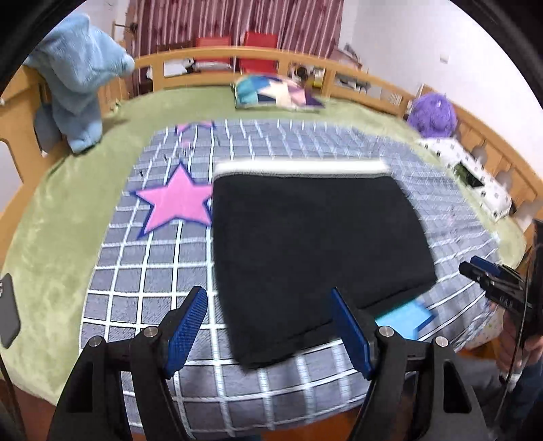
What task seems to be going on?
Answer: Folding or spreading out cloth
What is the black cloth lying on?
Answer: The black cloth is lying on a checked blanket with stars.
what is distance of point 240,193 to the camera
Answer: ~0.280 meters
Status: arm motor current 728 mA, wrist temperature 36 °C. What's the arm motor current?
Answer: 728 mA
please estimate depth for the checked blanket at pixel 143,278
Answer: ~0.219 meters
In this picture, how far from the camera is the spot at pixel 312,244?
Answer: ~0.239 meters
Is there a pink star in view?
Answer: Yes, a pink one.
